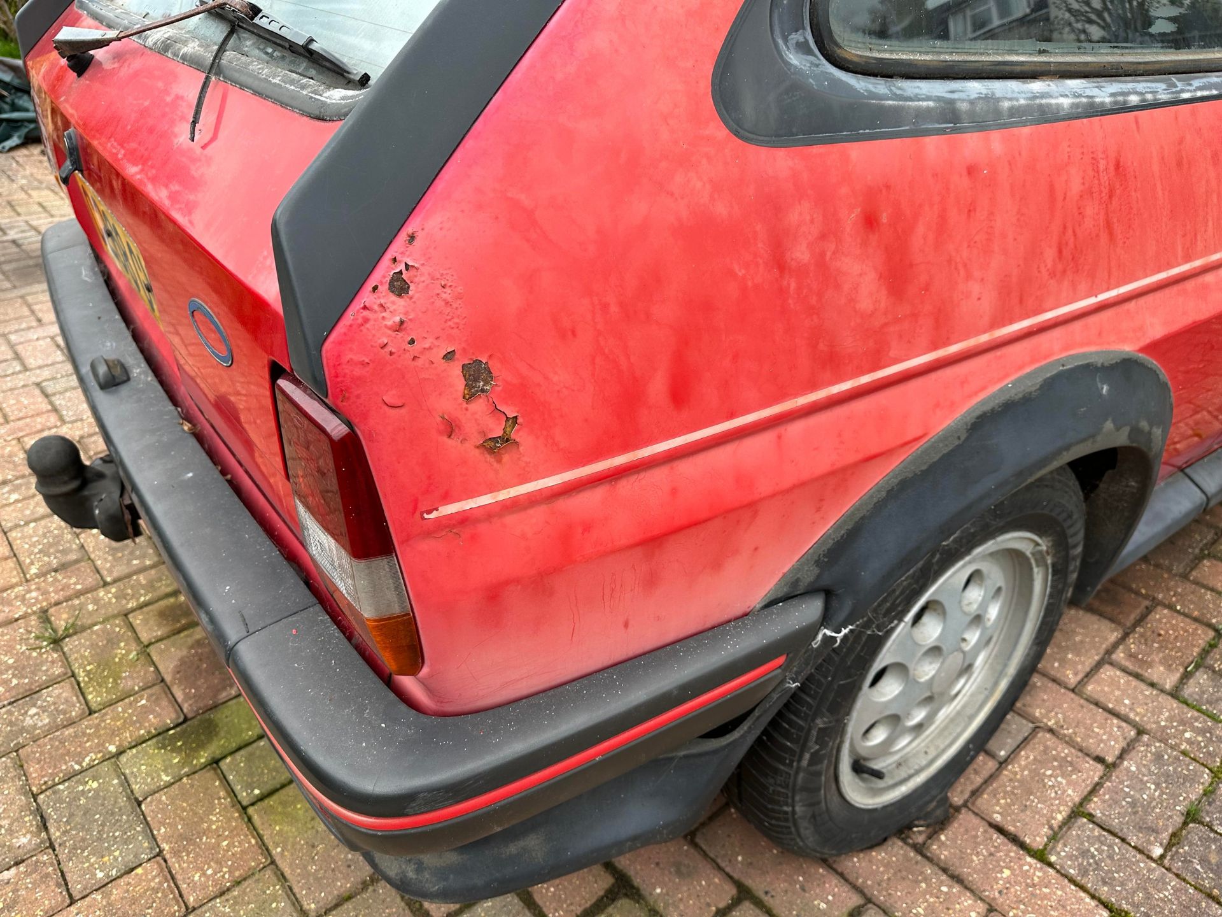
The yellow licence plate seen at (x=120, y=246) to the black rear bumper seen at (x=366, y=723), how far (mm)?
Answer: 869
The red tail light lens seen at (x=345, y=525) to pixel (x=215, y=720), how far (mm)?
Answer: 1055
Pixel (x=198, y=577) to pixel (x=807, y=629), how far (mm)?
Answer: 727
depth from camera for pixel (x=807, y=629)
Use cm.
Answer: 140.9
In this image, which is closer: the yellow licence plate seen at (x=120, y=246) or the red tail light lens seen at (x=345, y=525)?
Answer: red tail light lens
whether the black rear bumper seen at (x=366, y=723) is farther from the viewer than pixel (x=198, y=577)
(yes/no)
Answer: No.
